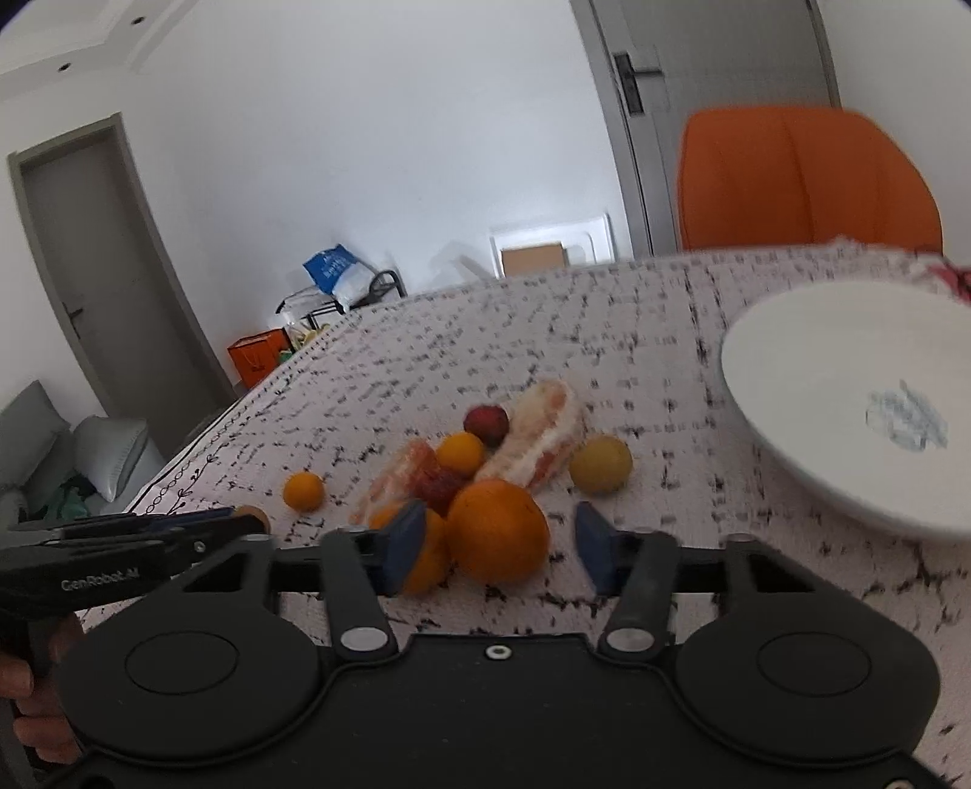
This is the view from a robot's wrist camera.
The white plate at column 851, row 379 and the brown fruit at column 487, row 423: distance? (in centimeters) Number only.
20.9
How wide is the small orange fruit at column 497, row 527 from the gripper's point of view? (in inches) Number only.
1.5
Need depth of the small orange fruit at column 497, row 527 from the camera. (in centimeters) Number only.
16.1
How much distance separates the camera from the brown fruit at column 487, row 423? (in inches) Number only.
9.6
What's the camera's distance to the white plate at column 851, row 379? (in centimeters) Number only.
19.6
